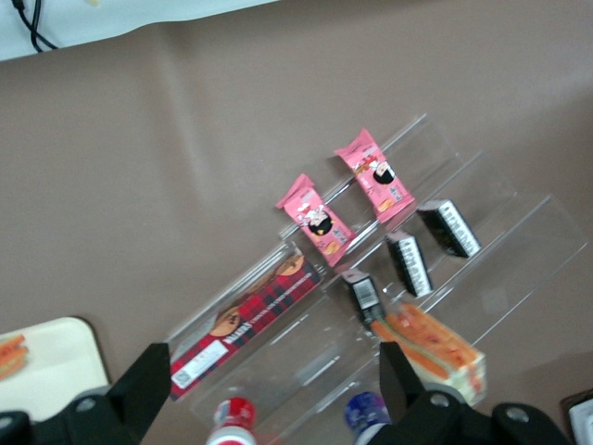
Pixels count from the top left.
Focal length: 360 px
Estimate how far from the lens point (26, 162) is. 20.2 inches
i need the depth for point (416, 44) 21.9 inches
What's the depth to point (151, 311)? 21.1 inches
